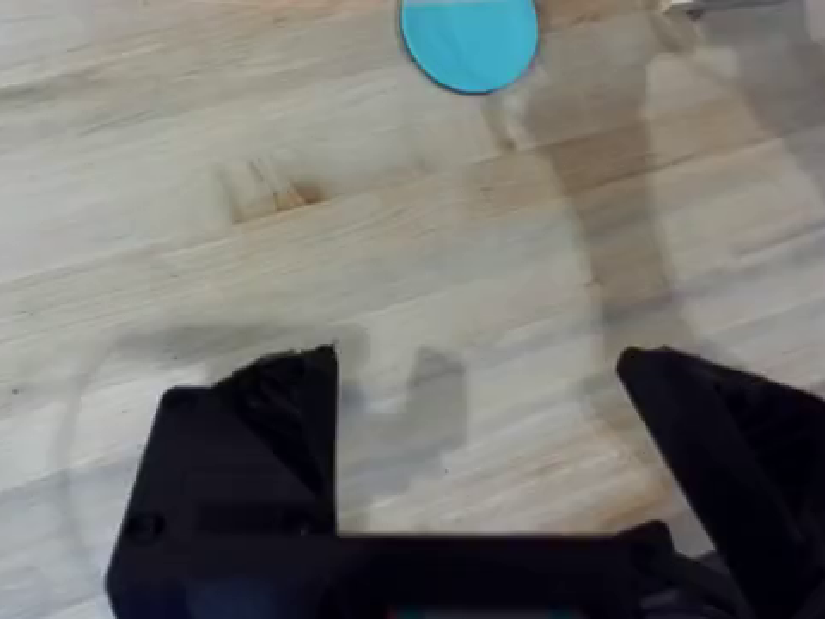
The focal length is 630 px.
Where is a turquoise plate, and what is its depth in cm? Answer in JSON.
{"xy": [470, 40], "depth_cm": 50.7}
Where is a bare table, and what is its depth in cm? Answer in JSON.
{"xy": [50, 224], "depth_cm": 44.9}
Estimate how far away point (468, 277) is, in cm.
49.6
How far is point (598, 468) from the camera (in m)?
0.50
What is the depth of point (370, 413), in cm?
47.5
